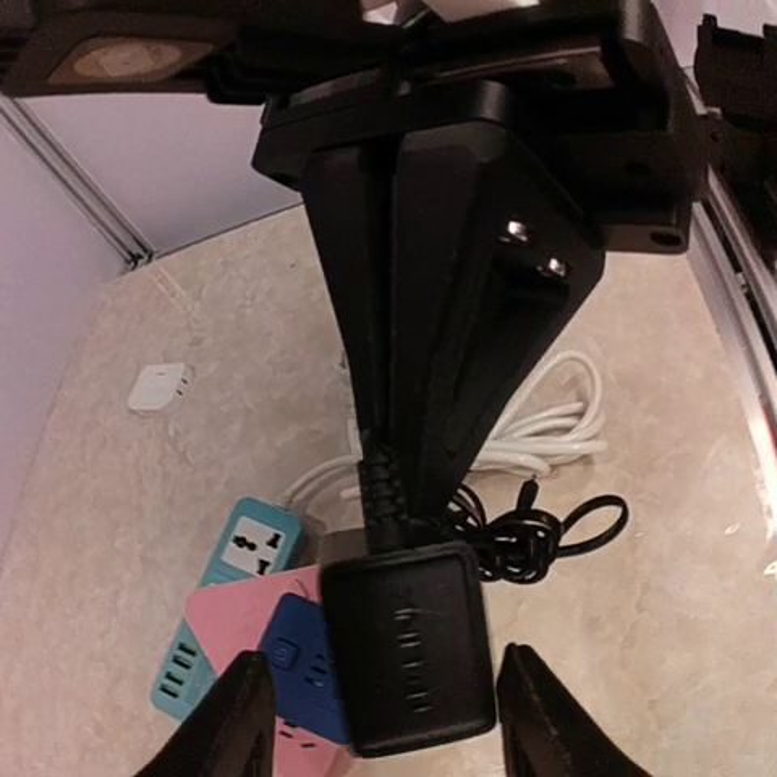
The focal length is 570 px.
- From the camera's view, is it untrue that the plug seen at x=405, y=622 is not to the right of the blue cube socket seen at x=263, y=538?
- yes
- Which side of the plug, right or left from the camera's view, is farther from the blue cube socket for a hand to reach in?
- right
